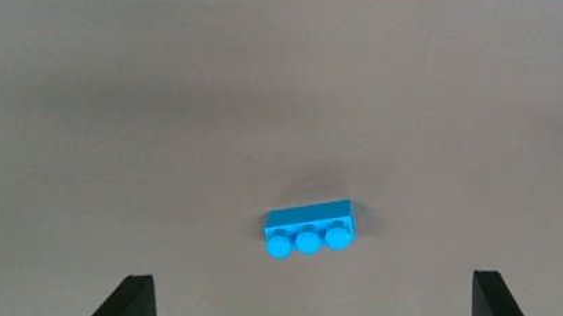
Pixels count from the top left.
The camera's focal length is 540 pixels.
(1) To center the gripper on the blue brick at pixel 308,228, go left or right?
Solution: It's left for the blue brick at pixel 308,228.
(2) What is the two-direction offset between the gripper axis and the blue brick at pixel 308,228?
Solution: Go 1.4 inches left and 5.2 inches down.
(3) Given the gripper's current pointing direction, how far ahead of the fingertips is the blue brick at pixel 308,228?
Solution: Something like 15.8 inches.
